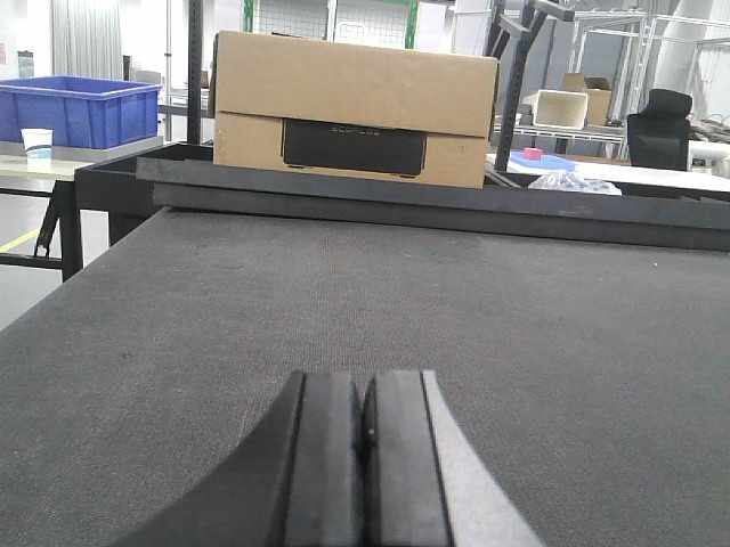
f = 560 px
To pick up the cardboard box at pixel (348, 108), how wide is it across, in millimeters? 208 mm
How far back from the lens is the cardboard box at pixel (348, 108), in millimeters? 913 mm
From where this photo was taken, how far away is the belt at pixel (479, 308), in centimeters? 62.3 cm
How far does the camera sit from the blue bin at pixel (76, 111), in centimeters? 140.9 cm
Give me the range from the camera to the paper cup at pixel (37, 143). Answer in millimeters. 1335 mm
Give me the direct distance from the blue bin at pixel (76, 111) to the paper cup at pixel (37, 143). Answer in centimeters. 13.2 cm
